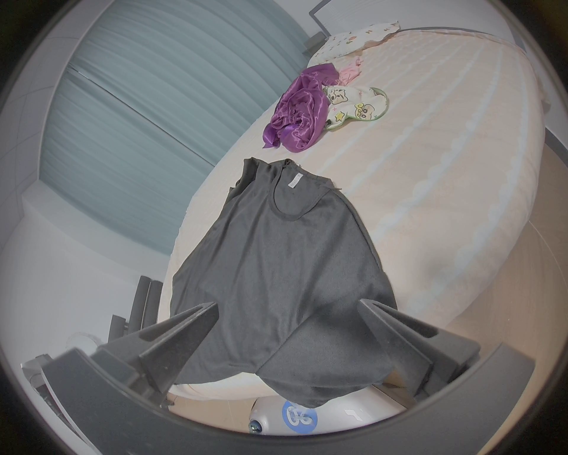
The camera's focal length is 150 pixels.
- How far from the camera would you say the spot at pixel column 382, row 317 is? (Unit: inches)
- Estimated at 2.5 inches.
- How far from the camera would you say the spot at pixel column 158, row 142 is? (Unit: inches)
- Estimated at 46.0 inches.
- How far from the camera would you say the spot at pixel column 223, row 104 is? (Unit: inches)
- Estimated at 45.8 inches.
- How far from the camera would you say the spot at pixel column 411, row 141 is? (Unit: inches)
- Estimated at 6.0 inches.
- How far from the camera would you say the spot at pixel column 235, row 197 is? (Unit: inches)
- Estimated at 16.8 inches.
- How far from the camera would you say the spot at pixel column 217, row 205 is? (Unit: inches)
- Estimated at 21.9 inches.
